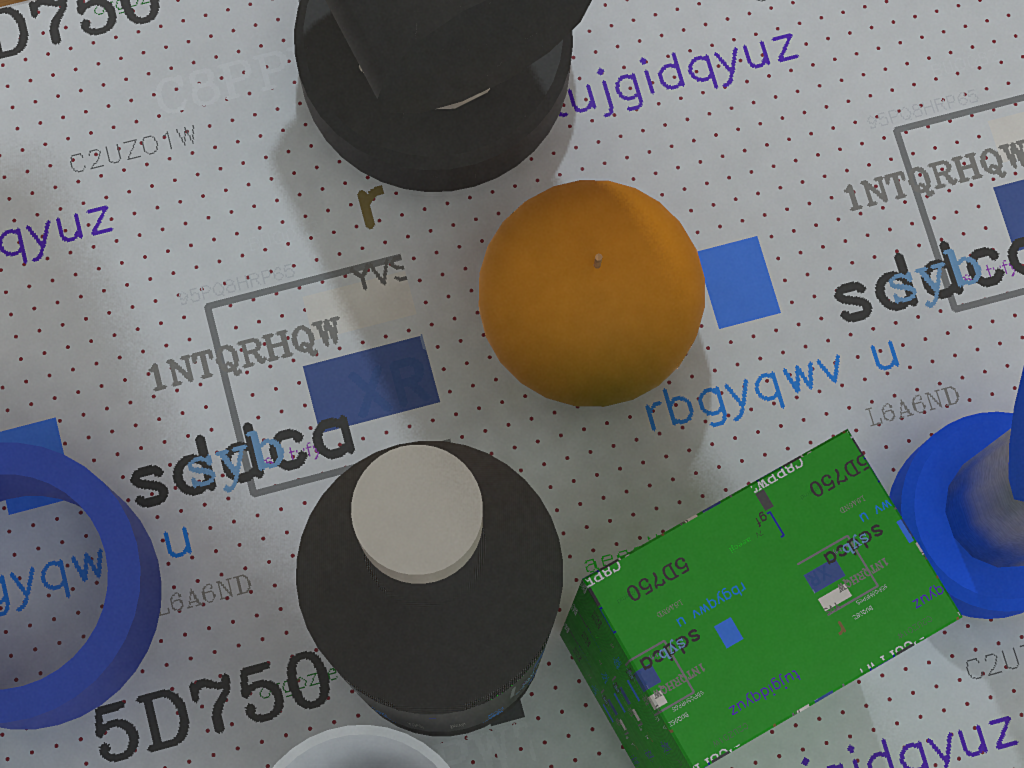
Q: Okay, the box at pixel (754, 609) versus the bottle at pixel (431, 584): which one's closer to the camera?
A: The bottle.
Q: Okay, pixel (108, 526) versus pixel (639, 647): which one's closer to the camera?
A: Pixel (639, 647).
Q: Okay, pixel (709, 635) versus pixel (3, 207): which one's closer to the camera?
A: Pixel (709, 635).
